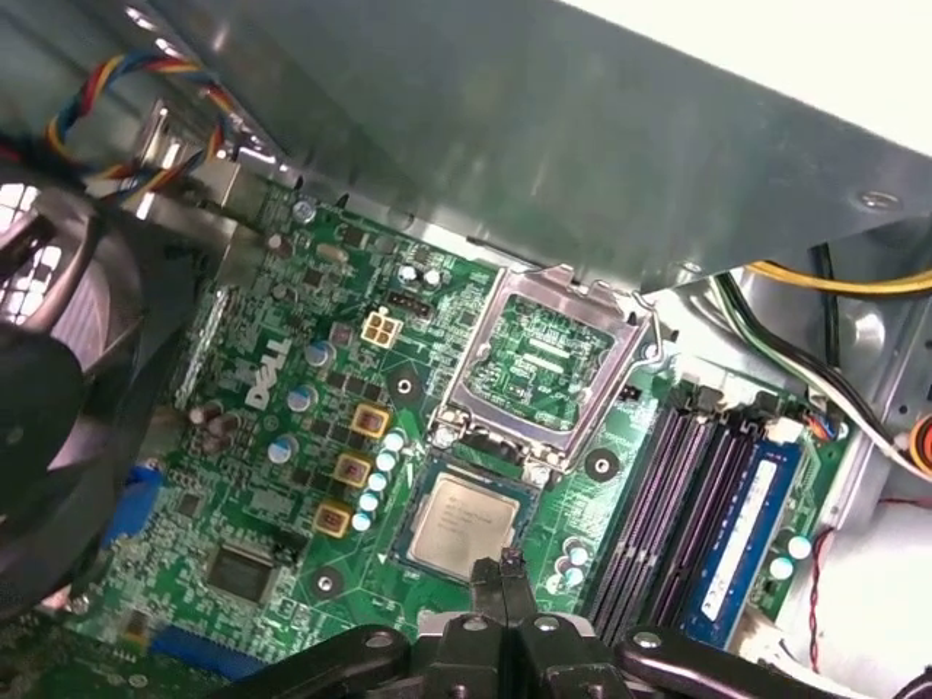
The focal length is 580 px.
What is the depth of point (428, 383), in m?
0.204
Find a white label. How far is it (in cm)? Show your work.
Position in the image: (743, 530)
Edge pixels: (707, 617), (770, 462)
Span in the image = √((770 - 707)² + (617 - 462)²) = 167 px
Actual span ≈ 5.4 cm
Distance = focal length × actual span / span in the image = 580 × 5.4 / 167 = 18.8 cm
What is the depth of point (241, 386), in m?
0.203
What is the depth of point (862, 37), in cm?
6.3
